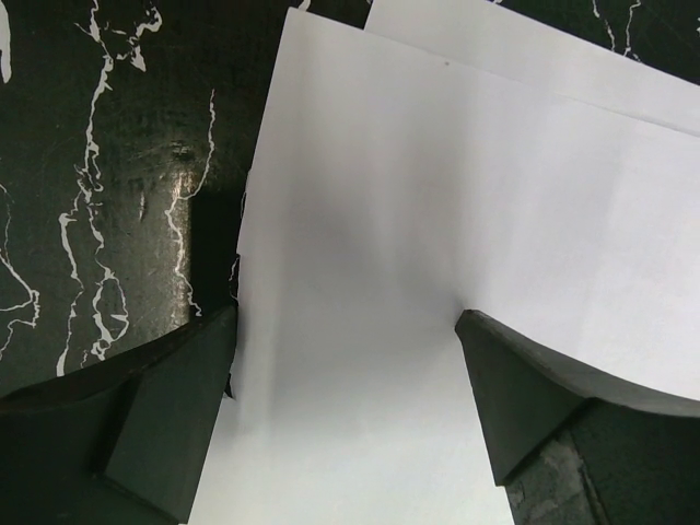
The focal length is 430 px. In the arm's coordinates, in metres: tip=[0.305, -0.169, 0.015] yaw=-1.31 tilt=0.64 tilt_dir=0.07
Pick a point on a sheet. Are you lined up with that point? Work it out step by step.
Sheet: at (482, 35)
Where the gripper would land if it went straight down: (344, 316)
Offset right in the picture ≈ 0.044 m
Offset up in the picture ≈ 0.096 m
Picture right, in the arm's axes = (cos(yaw), sin(yaw)) = (cos(-1.31), sin(-1.31)) = (0.258, -0.966)
Picture up, in the arm's axes = (-sin(yaw), cos(yaw)) = (0.966, 0.258)
Move = offset right × picture right + offset up × picture up = 0.044 × (0.258, -0.966) + 0.096 × (0.966, 0.258) = (0.104, -0.018) m
New position = tip + move = (0.305, -0.169) + (0.104, -0.018) = (0.409, -0.187) m
Distance to move = √(0.104² + (-0.018)²) = 0.106 m
Lined up (within 0.02 m)? 0.106 ≥ 0.02, so no
